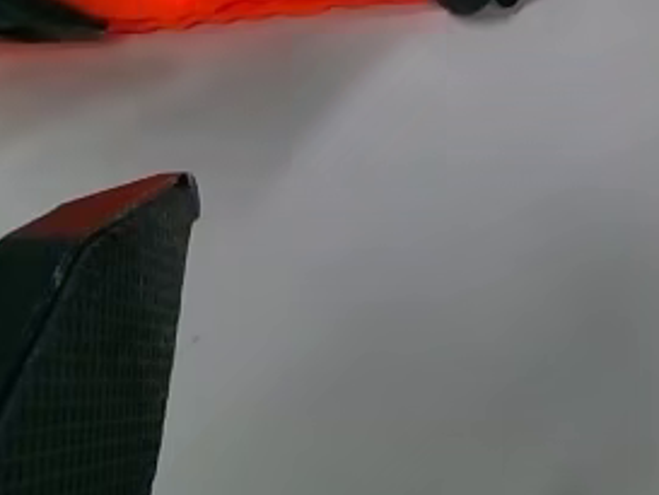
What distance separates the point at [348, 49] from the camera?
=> roughly 227 millimeters
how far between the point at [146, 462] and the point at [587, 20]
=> roughly 173 millimeters
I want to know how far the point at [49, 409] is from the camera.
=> roughly 68 millimeters
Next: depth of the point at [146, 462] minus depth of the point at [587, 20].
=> roughly -136 millimeters
